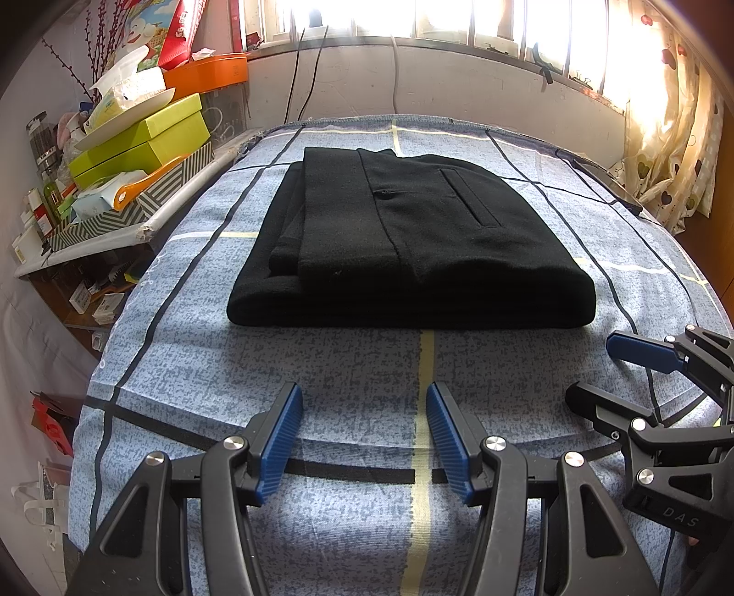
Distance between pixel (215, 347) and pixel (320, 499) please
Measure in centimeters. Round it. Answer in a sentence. They're about 9 cm apart.
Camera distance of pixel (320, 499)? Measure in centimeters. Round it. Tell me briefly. About 9 cm.
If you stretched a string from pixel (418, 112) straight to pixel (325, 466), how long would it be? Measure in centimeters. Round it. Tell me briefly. Approximately 72 cm.
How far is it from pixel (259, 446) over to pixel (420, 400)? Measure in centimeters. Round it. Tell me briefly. Around 7 cm, point to point.
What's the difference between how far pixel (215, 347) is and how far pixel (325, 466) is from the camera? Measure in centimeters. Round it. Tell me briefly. Looks like 3 cm.
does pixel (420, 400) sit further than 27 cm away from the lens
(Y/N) N.
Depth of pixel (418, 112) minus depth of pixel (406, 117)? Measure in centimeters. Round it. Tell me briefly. 15 cm, approximately.
